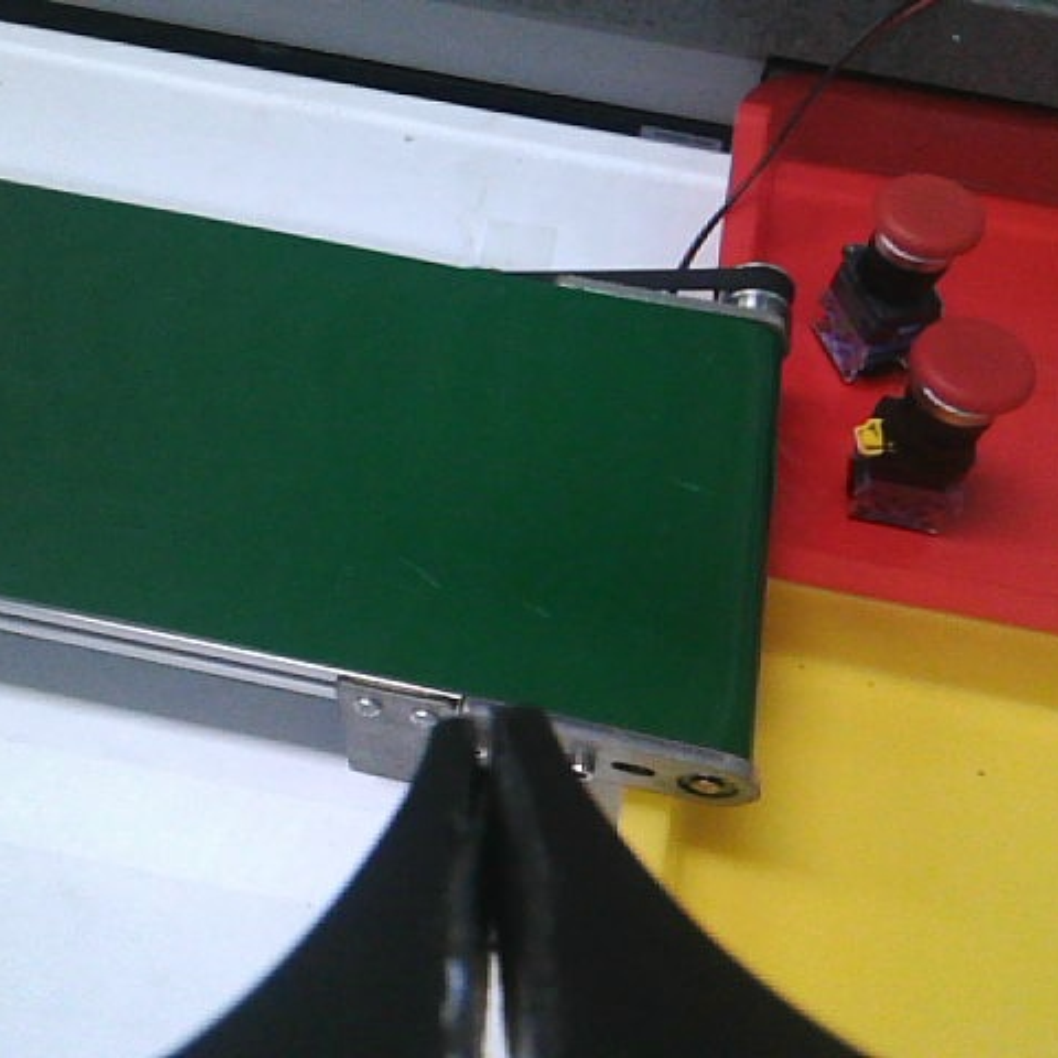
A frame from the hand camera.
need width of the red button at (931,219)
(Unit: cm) ~3.7 cm
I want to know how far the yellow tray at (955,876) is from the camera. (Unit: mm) ~333 mm
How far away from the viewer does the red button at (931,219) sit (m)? ~0.375 m
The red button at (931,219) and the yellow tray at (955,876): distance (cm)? ~21.5 cm
